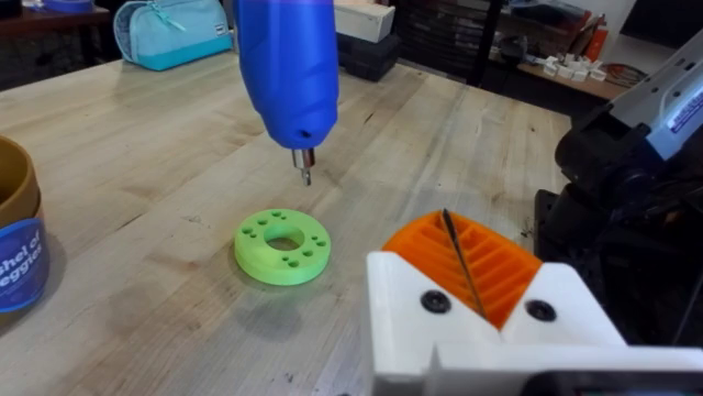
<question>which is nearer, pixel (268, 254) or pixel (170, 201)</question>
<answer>Pixel (268, 254)</answer>
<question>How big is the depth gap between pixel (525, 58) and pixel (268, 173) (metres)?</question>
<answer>1.118 m</answer>
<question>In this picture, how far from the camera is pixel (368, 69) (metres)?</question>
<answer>0.810 m</answer>
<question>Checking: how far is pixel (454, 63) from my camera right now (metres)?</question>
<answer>1.634 m</answer>
